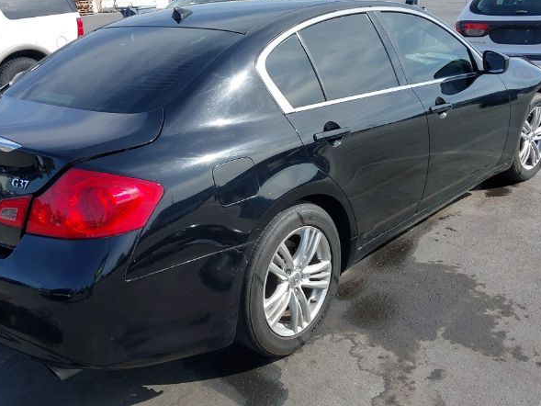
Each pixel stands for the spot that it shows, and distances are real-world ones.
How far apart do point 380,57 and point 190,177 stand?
1.72 meters

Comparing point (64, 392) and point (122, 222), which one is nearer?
point (122, 222)

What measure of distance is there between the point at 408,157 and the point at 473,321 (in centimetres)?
97

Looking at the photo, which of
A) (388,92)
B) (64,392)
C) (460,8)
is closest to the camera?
(64,392)

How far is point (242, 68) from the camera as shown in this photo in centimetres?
292

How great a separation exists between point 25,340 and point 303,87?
1750mm

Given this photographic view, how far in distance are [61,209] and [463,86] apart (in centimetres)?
295

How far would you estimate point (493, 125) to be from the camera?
15.1ft

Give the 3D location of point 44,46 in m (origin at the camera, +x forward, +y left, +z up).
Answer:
(7.73, 2.86, 1.98)

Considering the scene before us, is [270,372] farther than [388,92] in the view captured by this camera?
No

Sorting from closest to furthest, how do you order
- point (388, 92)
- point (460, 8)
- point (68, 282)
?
point (68, 282) → point (388, 92) → point (460, 8)

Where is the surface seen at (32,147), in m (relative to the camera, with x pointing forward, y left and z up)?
(2.43, 0.94, 0.22)

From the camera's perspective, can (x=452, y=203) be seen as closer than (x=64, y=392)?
No

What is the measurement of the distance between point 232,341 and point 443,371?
3.34 feet

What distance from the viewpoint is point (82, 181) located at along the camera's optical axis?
7.67ft

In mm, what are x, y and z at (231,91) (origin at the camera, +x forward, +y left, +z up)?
(2832, 180, 507)

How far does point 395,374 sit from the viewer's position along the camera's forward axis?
120 inches

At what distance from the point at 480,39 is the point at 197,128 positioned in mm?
6397

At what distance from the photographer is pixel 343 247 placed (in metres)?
3.46

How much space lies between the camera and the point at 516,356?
3.15 meters

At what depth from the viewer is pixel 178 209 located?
2.45 meters

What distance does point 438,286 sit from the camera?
3838mm

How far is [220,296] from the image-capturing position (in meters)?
2.64
